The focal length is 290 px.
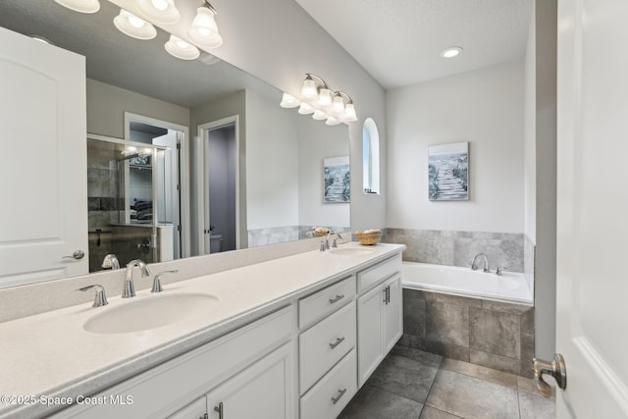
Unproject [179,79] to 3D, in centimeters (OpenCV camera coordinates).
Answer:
(-64, -61, 138)

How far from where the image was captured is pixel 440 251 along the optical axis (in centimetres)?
320

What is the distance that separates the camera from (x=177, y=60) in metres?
1.36

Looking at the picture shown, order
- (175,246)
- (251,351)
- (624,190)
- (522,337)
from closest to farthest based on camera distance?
(624,190), (251,351), (175,246), (522,337)

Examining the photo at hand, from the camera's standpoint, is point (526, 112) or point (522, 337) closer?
point (522, 337)

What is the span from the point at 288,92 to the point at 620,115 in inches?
72.5

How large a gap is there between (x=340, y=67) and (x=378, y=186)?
4.34 ft

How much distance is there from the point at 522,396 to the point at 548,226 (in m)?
1.14

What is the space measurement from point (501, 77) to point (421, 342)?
264 centimetres

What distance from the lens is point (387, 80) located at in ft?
10.6

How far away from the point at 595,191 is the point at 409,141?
121 inches

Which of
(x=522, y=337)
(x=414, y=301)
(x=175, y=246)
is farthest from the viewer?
(x=414, y=301)

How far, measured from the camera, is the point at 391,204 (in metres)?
3.50

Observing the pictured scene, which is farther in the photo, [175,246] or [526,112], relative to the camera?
[526,112]

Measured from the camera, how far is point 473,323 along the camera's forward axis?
232 centimetres

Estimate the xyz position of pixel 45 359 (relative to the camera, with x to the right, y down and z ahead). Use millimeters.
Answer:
(-588, 329, 642)

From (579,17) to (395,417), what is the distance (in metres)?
2.00

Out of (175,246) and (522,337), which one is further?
(522,337)

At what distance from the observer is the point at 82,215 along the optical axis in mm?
1028

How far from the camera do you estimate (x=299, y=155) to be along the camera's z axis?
218 cm

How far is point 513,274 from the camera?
278 centimetres

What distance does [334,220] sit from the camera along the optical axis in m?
2.47

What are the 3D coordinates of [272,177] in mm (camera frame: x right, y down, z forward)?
(-278, -216, 1954)
